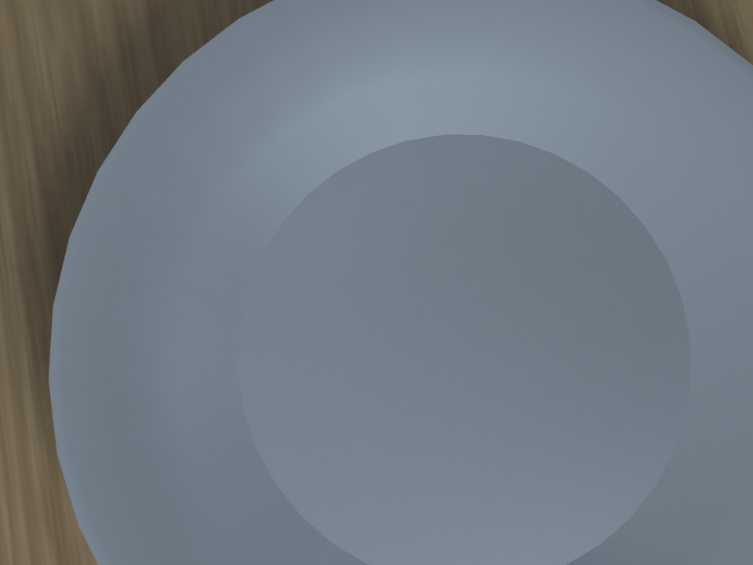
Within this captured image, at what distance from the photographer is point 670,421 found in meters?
0.295

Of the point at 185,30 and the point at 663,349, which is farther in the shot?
the point at 185,30

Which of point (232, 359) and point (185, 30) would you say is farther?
point (185, 30)

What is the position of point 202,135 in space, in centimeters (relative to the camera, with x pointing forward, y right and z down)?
(29.6, -5.1, -4.3)

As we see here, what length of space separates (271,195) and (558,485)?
121 mm

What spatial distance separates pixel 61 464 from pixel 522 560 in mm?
132

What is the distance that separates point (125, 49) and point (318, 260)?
0.092 meters

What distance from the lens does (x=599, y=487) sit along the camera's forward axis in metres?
0.291

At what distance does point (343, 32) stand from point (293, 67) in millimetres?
18

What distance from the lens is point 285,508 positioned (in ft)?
0.950

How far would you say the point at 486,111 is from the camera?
0.308 m

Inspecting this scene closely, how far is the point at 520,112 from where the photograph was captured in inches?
12.09

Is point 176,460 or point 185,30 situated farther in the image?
point 185,30

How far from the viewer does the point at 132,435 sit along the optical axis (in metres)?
0.282

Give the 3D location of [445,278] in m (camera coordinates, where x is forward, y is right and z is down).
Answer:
(0.301, 0.021, -0.001)

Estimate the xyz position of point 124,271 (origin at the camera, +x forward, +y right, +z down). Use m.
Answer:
(0.288, -0.073, -0.003)

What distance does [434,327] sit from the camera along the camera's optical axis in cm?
29.9

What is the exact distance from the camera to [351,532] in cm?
28.9

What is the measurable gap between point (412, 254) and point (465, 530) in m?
0.083

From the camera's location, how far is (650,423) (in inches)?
11.59

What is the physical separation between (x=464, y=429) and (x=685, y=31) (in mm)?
134
